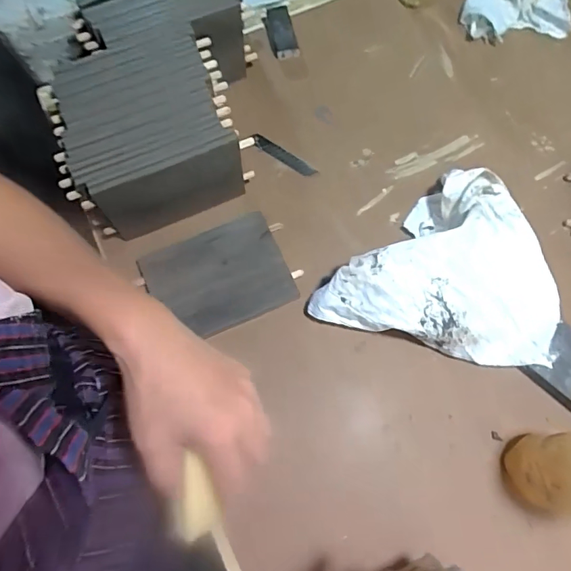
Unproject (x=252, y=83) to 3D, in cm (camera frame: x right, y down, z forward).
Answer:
(-4.6, -27.6, 62.6)

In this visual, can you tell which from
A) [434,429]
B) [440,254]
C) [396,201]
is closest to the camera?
[440,254]

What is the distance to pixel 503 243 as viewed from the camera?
476 mm

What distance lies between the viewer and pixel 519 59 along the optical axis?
2.064 feet

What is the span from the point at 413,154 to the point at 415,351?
253 millimetres

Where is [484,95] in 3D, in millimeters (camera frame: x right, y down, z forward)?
(268, -255, 616)

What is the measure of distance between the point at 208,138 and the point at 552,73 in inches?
19.17

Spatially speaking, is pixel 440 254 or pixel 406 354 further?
pixel 406 354

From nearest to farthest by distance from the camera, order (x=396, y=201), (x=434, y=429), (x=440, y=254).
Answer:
(x=440, y=254)
(x=434, y=429)
(x=396, y=201)

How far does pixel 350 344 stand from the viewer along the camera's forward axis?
0.52 metres

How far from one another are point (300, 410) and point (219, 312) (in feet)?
0.47

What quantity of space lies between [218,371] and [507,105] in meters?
0.54

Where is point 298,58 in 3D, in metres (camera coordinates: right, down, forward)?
(0.018, -0.307, 0.621)

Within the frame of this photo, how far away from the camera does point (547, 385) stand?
48.8 centimetres

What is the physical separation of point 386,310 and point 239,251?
0.18 metres

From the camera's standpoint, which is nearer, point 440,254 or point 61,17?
point 440,254

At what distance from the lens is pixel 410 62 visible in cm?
61.6

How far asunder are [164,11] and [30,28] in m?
0.17

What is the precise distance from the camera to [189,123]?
0.47m

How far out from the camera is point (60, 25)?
0.54 meters

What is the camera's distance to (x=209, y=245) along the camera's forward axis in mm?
530

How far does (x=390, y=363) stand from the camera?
20.05 inches

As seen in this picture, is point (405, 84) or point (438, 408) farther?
point (405, 84)
